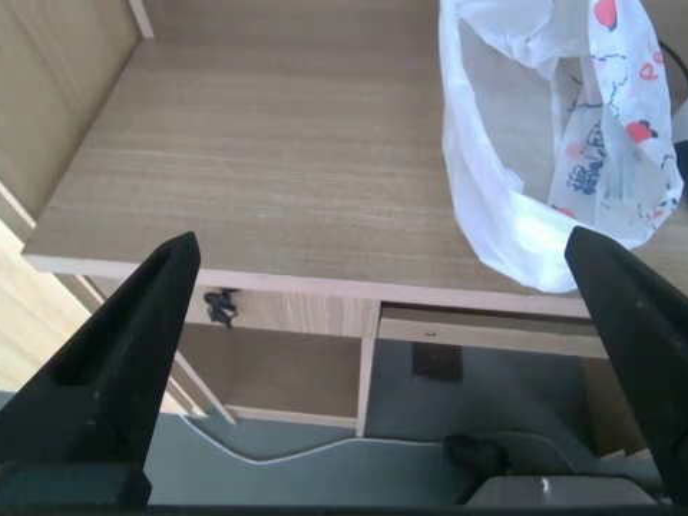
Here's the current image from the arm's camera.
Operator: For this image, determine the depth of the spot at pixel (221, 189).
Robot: That's 18.0 inches.
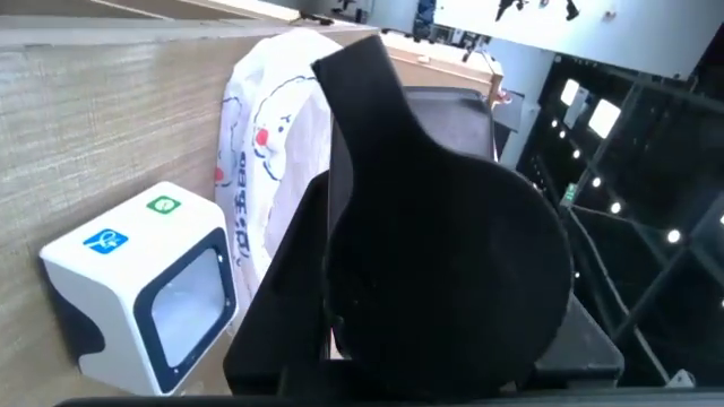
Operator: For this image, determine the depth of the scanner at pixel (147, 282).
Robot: That's 8.3 inches.
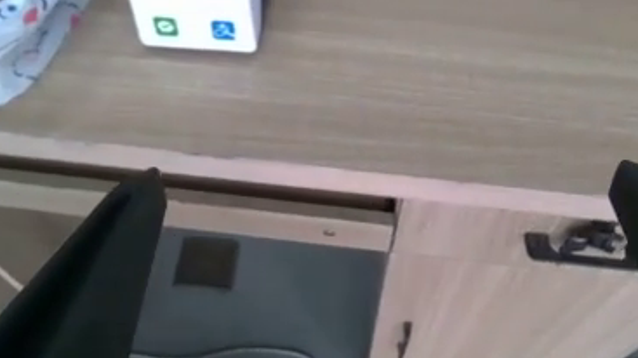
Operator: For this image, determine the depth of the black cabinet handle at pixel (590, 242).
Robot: That's 17.9 inches.
